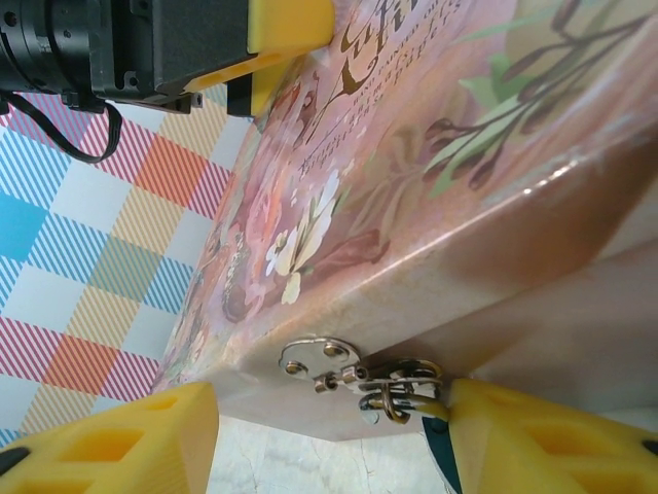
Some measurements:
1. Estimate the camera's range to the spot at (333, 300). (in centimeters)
6.9 cm.
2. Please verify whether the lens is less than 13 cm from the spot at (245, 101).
No.
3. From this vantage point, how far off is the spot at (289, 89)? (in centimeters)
18.5 cm.
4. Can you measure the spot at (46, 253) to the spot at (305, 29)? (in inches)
24.8 in.
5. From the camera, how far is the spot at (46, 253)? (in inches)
24.0 in.
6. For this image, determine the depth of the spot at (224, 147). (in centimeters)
67.5 cm.
